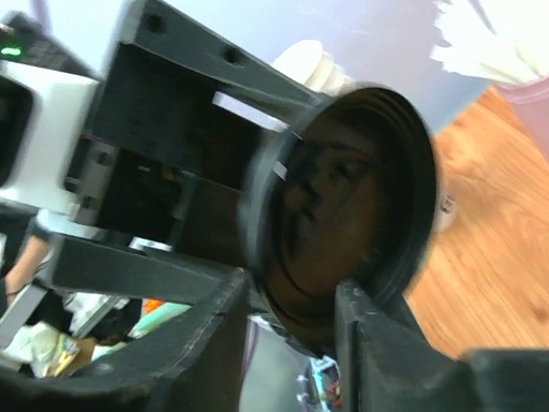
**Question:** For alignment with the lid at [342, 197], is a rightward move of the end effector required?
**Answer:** Yep.

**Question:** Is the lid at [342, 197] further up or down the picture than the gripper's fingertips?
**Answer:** Up.

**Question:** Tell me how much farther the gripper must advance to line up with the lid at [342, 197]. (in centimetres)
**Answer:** 3.9 centimetres.

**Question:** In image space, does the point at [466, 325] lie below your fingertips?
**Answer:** Yep.

